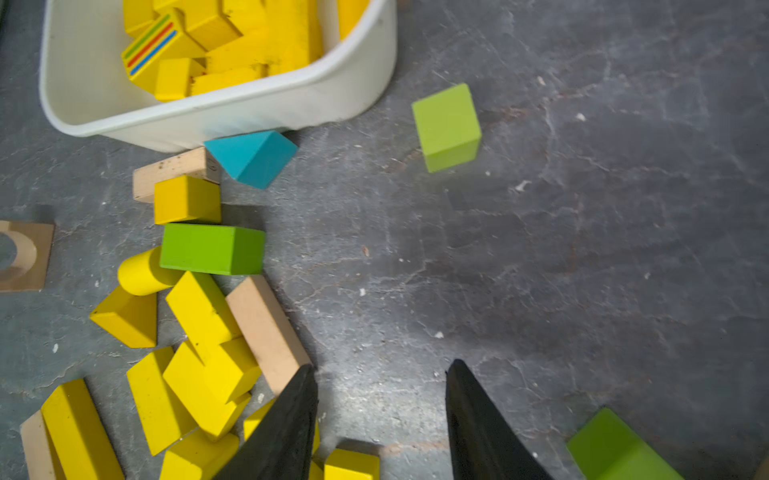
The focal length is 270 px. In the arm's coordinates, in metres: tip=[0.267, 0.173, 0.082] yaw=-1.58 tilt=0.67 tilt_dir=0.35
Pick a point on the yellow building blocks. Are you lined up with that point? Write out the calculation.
Yellow building blocks: at (199, 316)
Spot straight below the gripper: (411, 339)
Error right in the image ≈ -0.147 m
Error up in the image ≈ 0.008 m
Image right, in the arm's axes = (cos(yaw), sin(yaw)) = (cos(-1.58), sin(-1.58)) = (-0.009, -1.000)
Image up, in the arm's axes = (-sin(yaw), cos(yaw)) = (1.000, -0.009)
Move = error right · image right + error up · image up = -0.147 · (-0.009, -1.000) + 0.008 · (1.000, -0.009) = (0.009, 0.147) m
Goal = tip + move = (0.267, 0.173) + (0.009, 0.147) = (0.276, 0.320) m
Distance to move = √(0.009² + 0.147²) = 0.147 m
Lined up (within 0.02 m)? 0.147 ≥ 0.02, so no
